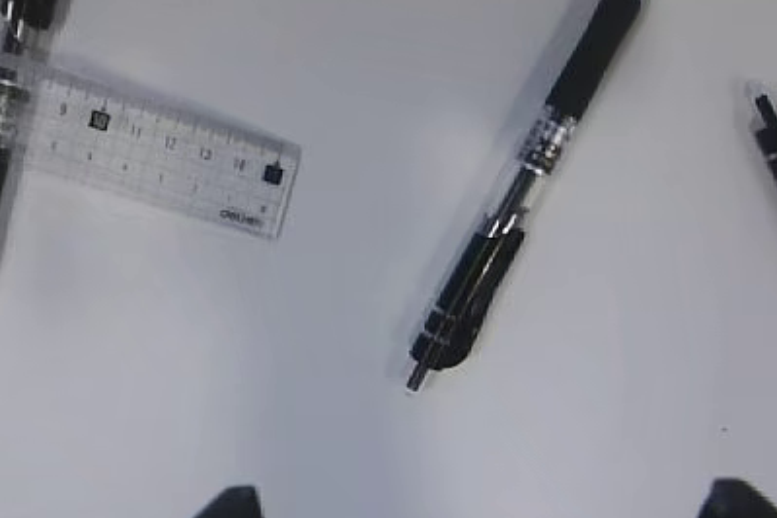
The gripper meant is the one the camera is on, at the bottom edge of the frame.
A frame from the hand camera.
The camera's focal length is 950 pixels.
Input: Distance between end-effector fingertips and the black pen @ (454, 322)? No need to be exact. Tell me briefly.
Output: Distance from the fingertips to the black pen @ (454, 322): 16 centimeters.
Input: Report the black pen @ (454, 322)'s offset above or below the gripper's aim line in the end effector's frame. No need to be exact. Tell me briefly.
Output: You'd move 5 centimeters down.
